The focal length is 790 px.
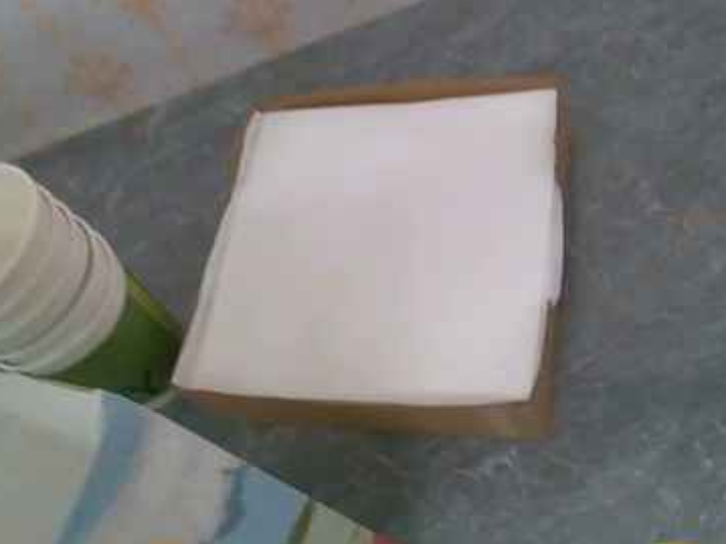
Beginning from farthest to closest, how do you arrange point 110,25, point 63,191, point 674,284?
point 63,191 → point 110,25 → point 674,284

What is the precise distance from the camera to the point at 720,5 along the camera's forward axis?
0.52 m

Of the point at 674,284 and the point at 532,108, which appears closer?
the point at 674,284

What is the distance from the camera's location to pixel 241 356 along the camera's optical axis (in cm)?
45.8

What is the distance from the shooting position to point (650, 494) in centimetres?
39.1

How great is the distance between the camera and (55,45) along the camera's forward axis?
0.62 m

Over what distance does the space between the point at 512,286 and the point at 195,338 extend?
188 mm

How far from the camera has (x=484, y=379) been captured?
0.40m

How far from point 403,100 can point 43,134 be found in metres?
0.35

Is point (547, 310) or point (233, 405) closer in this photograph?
point (547, 310)

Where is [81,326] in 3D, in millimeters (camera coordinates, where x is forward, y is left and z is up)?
(421, 146, -29)

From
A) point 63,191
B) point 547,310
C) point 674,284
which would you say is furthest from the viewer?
point 63,191

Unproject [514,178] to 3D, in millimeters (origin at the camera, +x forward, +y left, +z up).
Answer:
(456, -88, 54)

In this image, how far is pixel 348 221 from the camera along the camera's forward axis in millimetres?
480

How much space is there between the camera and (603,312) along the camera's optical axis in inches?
17.56

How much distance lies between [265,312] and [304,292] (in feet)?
0.08

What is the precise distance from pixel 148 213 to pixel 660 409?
0.39 metres

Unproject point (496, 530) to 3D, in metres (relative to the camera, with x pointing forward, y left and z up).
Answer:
(0.409, -0.070, -0.136)

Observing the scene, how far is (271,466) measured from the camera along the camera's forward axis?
0.47 meters

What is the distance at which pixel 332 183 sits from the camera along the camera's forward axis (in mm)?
499

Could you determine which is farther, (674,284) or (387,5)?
(387,5)

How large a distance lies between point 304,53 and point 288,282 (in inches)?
9.51

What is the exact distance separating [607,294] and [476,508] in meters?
0.14
